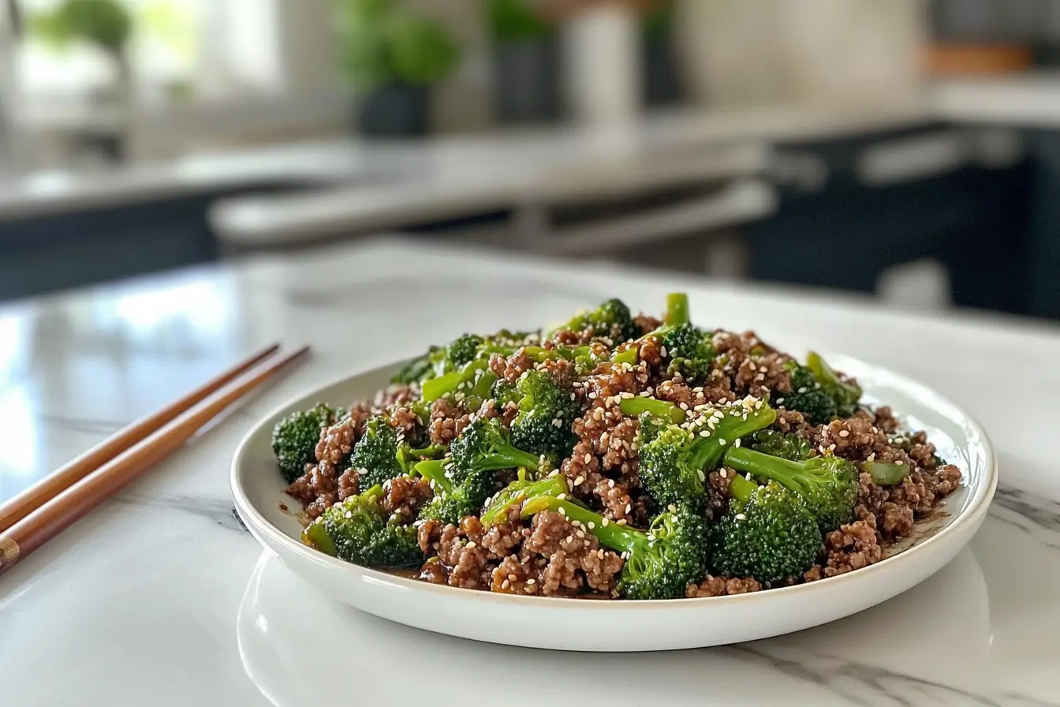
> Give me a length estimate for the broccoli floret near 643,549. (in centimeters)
approximately 6.9 cm
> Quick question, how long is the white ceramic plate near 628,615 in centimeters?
approximately 24.5 cm
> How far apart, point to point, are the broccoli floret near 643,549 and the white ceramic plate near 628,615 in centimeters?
approximately 4.1 cm
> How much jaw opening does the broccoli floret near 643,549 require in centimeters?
approximately 3.4 cm
